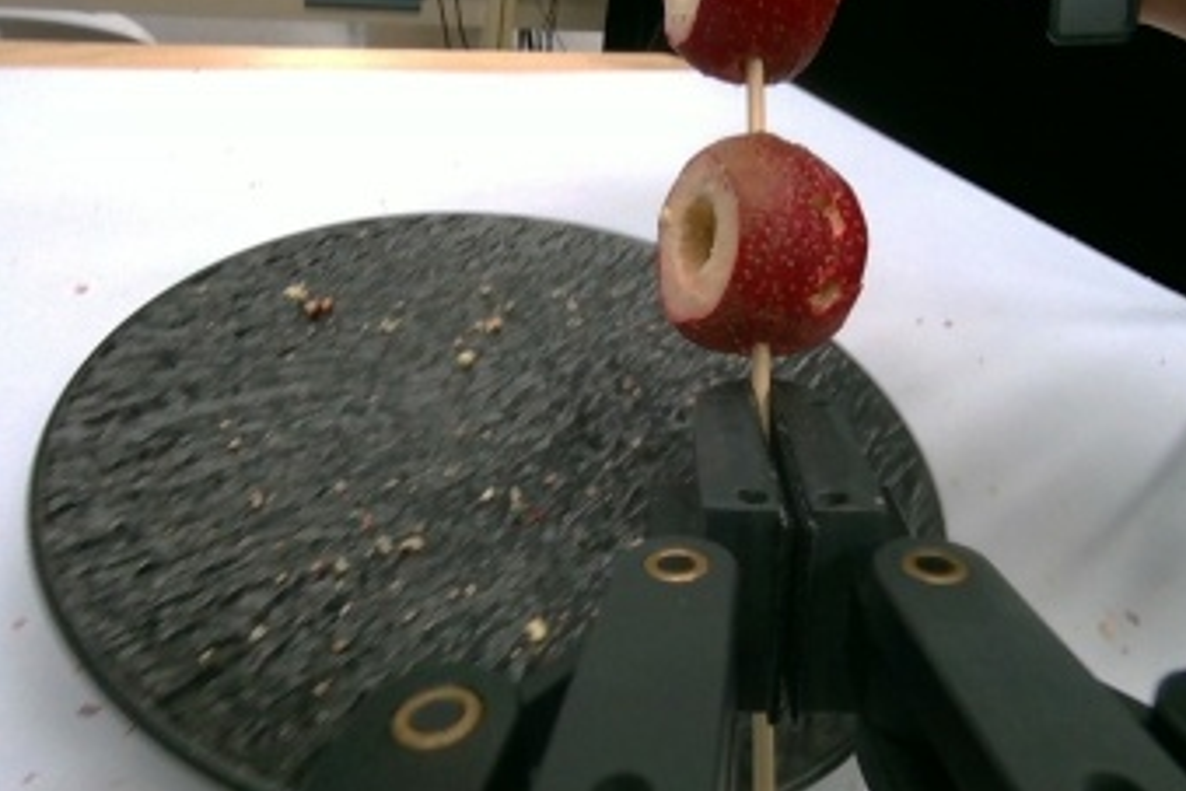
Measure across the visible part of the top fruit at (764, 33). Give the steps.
Real size ~ 2.3 cm
Opposite edges: (666, 33), (823, 33)
Size in pixels = 823 - 666 = 157 px
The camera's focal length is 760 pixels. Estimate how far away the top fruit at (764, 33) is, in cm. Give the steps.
Distance from the camera = focal length * real size / size in pixels = 760 * 2.3 / 157 = 11.1 cm
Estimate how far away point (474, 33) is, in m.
1.518
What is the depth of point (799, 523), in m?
0.081
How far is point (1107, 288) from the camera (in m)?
0.417
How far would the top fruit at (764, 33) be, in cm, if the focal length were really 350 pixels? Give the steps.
Distance from the camera = focal length * real size / size in pixels = 350 * 2.3 / 157 = 5.1 cm
